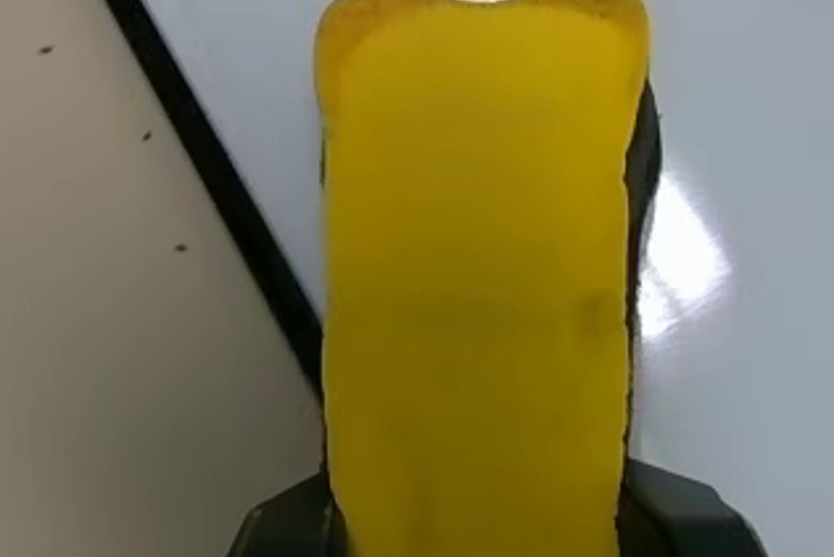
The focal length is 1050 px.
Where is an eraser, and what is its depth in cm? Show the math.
Pixel: (476, 392)
Edge pixels: (324, 341), (636, 333)
Size in the image = √((636 − 324)² + (341 − 333)²) = 312 px
Real size ≈ 2.6 cm
Distance = focal length × real size / size in the image = 1050 × 2.6 / 312 = 8.8 cm
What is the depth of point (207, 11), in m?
0.130
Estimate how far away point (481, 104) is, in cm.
9.0
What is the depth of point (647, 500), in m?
0.084
